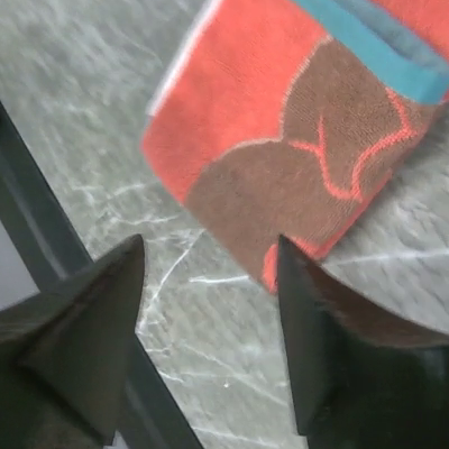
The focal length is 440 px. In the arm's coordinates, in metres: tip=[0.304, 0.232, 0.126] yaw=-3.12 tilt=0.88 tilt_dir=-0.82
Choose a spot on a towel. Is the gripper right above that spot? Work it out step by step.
Towel: pixel (331, 43)
Spot straight below the gripper: (331, 192)
Error right in the image ≈ -0.002 m
Error up in the image ≈ 0.070 m
Image right, in the arm's axes = (cos(yaw), sin(yaw)) = (cos(-3.12), sin(-3.12)) = (-1.000, -0.022)
Image up, in the arm's axes = (-sin(yaw), cos(yaw)) = (0.022, -1.000)
Move = error right × image right + error up × image up = -0.002 × (-1.000, -0.022) + 0.070 × (0.022, -1.000) = (0.004, -0.070) m
Target = tip + move = (0.304, 0.232) + (0.004, -0.070) = (0.308, 0.162) m
Length of the move = √(0.004² + (-0.070)²) = 0.070 m
Lined up (within 0.02 m)? 0.070 ≥ 0.02, so no
